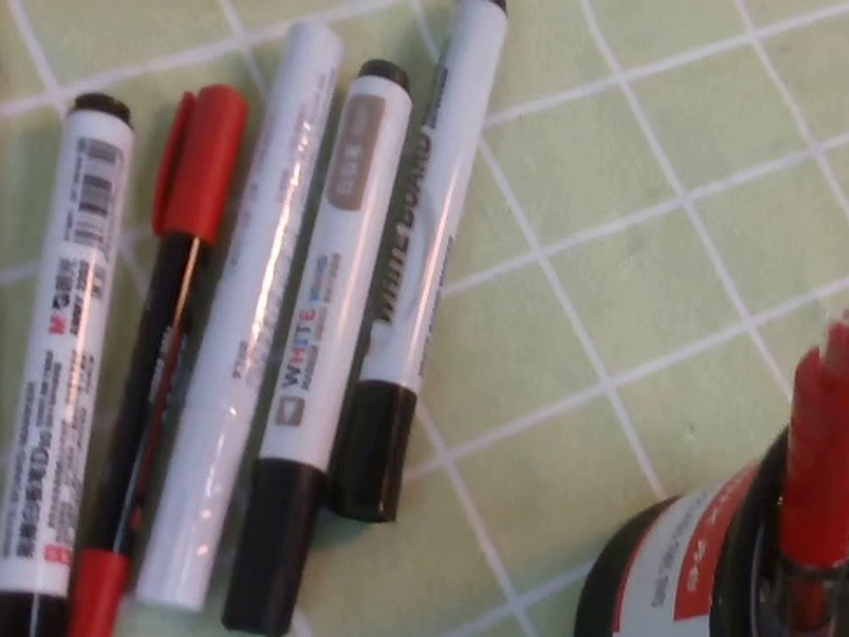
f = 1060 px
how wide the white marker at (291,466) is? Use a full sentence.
For the white marker at (291,466), the width is 1.4 cm.

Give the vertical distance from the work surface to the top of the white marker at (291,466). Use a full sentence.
The top of the white marker at (291,466) is 1.6 cm above the work surface.

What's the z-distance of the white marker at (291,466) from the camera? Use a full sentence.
By my estimate, the white marker at (291,466) is 23.4 cm from the camera.

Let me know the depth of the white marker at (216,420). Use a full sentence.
The camera sees the white marker at (216,420) at a depth of 23.3 cm.

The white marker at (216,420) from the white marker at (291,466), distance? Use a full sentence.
In the real scene, the white marker at (216,420) and the white marker at (291,466) are separated by 1.9 cm, point to point.

